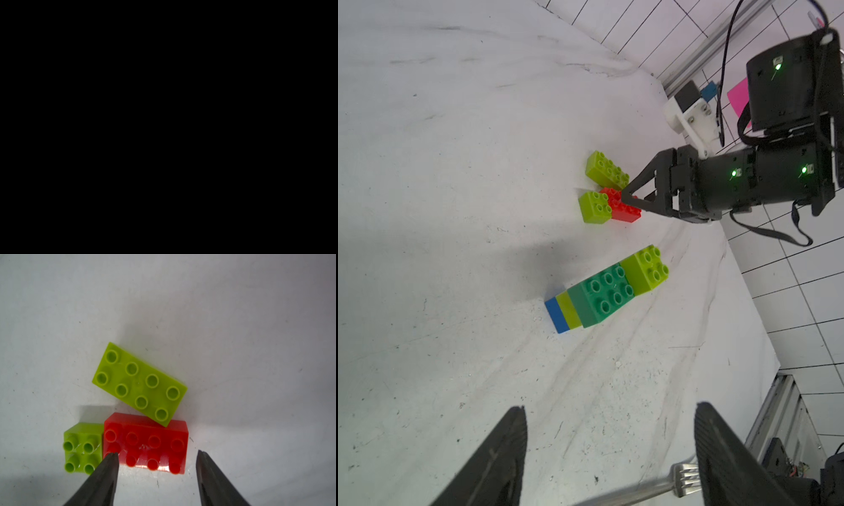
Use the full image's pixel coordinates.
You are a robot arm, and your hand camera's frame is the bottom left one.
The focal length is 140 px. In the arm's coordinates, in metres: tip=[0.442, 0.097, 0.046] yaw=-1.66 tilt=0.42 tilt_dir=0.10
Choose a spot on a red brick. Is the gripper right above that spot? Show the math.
Red brick: pixel (145, 443)
Where the gripper would land: (158, 451)
Offset right in the picture ≈ -0.010 m
Offset up in the picture ≈ 0.004 m
Picture right, in the arm's axes = (cos(yaw), sin(yaw)) = (cos(-1.66), sin(-1.66)) = (-0.089, -0.996)
Picture up, in the arm's axes = (-sin(yaw), cos(yaw)) = (0.996, -0.089)
Move = offset right × picture right + offset up × picture up = -0.010 × (-0.089, -0.996) + 0.004 × (0.996, -0.089) = (0.005, 0.010) m
New position = tip + move = (0.442, 0.097) + (0.005, 0.010) = (0.447, 0.107) m
Length of the move = √(0.005² + 0.010²) = 0.011 m
Lined up (within 0.02 m)? 0.011 < 0.02, so yes
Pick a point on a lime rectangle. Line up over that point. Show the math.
Lime rectangle: pixel (139, 383)
Where the gripper would land: (158, 451)
Offset right in the picture ≈ -0.015 m
Offset up in the picture ≈ 0.047 m
Picture right, in the arm's axes = (cos(yaw), sin(yaw)) = (cos(-1.66), sin(-1.66)) = (-0.089, -0.996)
Picture up, in the arm's axes = (-sin(yaw), cos(yaw)) = (0.996, -0.089)
Move = offset right × picture right + offset up × picture up = -0.015 × (-0.089, -0.996) + 0.047 × (0.996, -0.089) = (0.048, 0.011) m
New position = tip + move = (0.442, 0.097) + (0.048, 0.011) = (0.490, 0.108) m
Length of the move = √(0.048² + 0.011²) = 0.049 m
Already lined up (within 0.02 m)? 0.049 ≥ 0.02, so no
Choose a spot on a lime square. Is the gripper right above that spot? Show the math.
Lime square: pixel (82, 448)
Where the gripper would land: (158, 451)
Offset right in the picture ≈ -0.058 m
Offset up in the picture ≈ 0.000 m
Picture right, in the arm's axes = (cos(yaw), sin(yaw)) = (cos(-1.66), sin(-1.66)) = (-0.089, -0.996)
Picture up, in the arm's axes = (-sin(yaw), cos(yaw)) = (0.996, -0.089)
Move = offset right × picture right + offset up × picture up = -0.058 × (-0.089, -0.996) + 0.000 × (0.996, -0.089) = (0.005, 0.058) m
New position = tip + move = (0.442, 0.097) + (0.005, 0.058) = (0.447, 0.155) m
Length of the move = √(0.005² + 0.058²) = 0.058 m
Lined up (within 0.02 m)? 0.058 ≥ 0.02, so no
